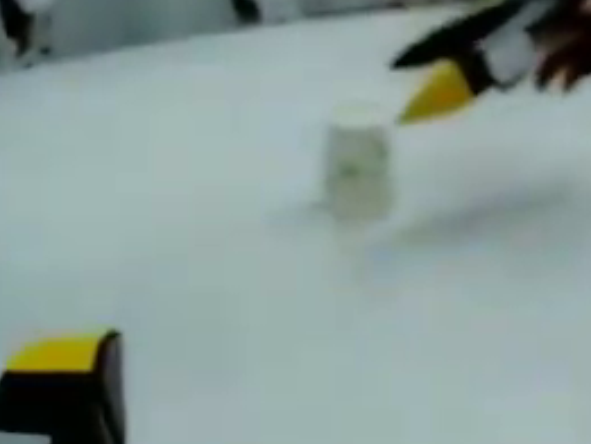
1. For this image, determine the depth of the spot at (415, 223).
Somewhere near 36.9 centimetres.
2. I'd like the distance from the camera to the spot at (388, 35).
99.0 centimetres from the camera.
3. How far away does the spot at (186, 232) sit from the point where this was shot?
About 37.7 centimetres from the camera.
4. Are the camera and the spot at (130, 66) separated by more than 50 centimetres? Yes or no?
yes
